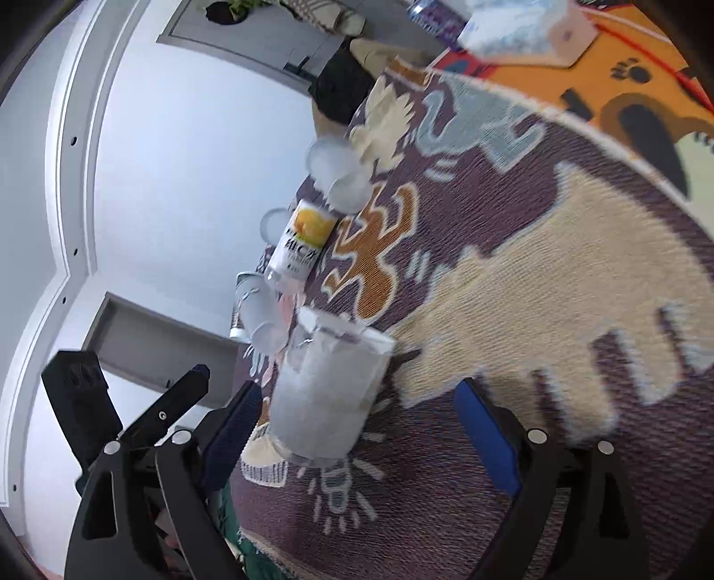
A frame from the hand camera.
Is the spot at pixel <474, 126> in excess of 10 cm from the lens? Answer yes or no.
Yes.
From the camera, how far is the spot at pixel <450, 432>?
13.1 cm.
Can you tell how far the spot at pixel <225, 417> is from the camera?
8.5 cm.
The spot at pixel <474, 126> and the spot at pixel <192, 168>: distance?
203.8 cm.
